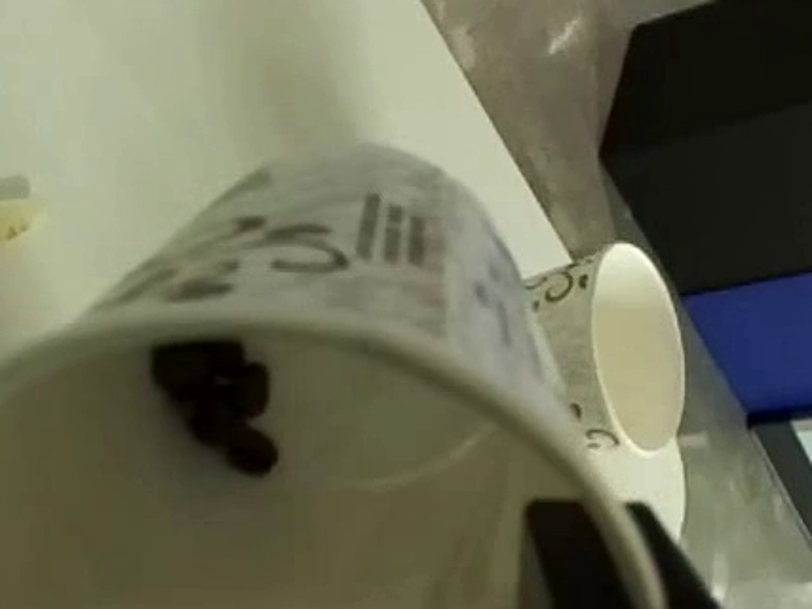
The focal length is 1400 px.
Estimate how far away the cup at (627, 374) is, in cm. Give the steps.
Physical size ~ 8.6 cm
Endpoints: (587, 257), (654, 453)
Size in the image = sqrt((654 - 587)**2 + (453 - 257)**2) = 207 px
Distance = focal length * physical size / size in the image = 1400 * 8.6 / 207 = 58.2 cm
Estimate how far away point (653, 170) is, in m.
2.559
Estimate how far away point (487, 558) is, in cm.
21.6
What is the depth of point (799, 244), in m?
2.624
